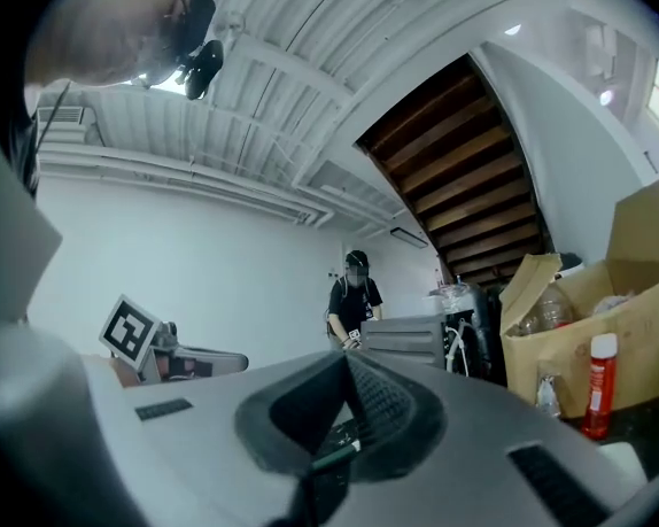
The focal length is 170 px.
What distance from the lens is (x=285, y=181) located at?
2.187m

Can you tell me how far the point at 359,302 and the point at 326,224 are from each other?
5.674 feet

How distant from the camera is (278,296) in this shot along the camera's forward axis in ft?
6.855

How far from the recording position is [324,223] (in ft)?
9.221

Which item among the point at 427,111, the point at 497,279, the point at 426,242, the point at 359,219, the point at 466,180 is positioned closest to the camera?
the point at 427,111

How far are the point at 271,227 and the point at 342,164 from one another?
124.6cm

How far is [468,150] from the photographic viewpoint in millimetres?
1103

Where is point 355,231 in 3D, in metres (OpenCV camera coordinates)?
(0.471, -0.593, 3.123)

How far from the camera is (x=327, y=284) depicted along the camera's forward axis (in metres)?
2.529

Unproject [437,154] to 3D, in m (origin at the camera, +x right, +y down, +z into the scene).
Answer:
(1.026, -1.060, 1.322)

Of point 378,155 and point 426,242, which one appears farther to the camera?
point 426,242

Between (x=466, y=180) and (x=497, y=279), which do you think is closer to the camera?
(x=466, y=180)

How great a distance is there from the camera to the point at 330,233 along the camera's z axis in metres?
2.842

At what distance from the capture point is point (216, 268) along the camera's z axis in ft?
5.917

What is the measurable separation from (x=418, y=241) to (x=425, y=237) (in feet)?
1.631

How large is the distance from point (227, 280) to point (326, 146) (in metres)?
1.751

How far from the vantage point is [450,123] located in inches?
40.62

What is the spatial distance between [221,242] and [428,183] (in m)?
2.412

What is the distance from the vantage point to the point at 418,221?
71.98 inches

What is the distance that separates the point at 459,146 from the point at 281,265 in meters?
2.381

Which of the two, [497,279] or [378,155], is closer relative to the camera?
[378,155]

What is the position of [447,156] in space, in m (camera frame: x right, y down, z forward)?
(1.100, -1.026, 1.281)

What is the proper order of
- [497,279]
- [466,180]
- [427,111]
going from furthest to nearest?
[497,279] > [466,180] > [427,111]
